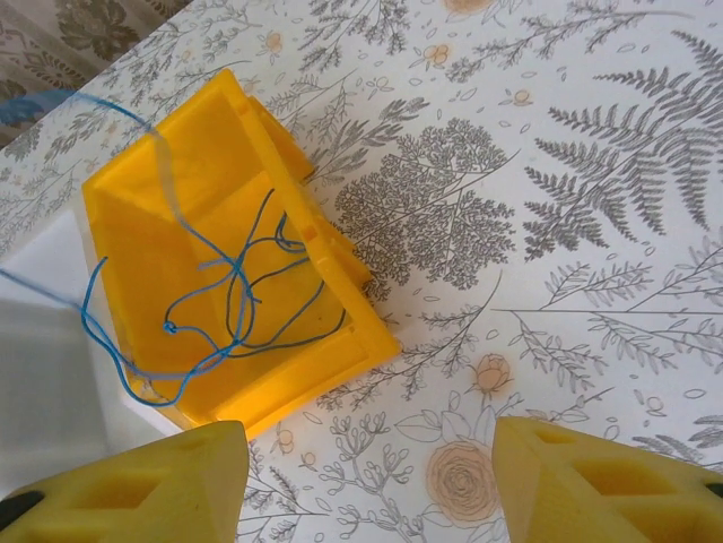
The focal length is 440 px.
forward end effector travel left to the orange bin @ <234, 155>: 23.2 centimeters
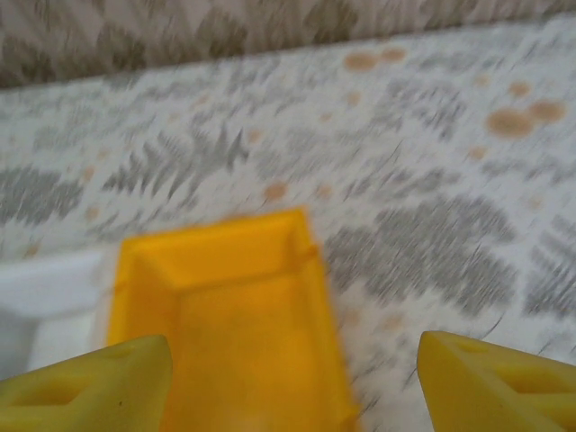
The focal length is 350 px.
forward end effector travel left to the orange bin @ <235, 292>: 15.6 centimeters
